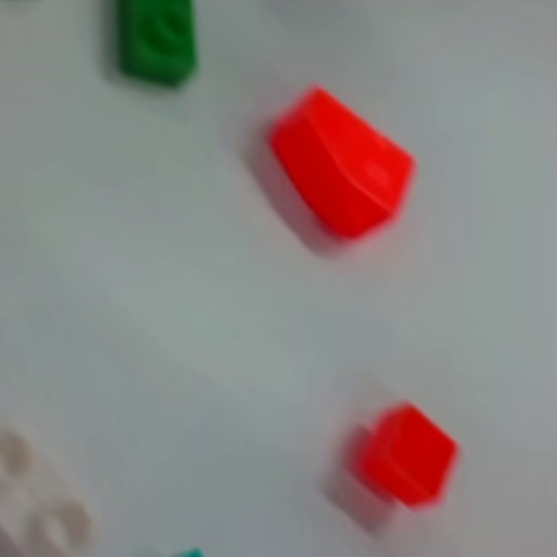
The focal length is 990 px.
After a horizontal flip of the picture, would the white block at pixel (x=33, y=518) sit further to the right or left than the small red cube at pixel (x=346, y=167)?
right
Counting objects from the left edge of the photo, would the white block at pixel (x=33, y=518) be counted before the small red cube at pixel (x=346, y=167)?
yes
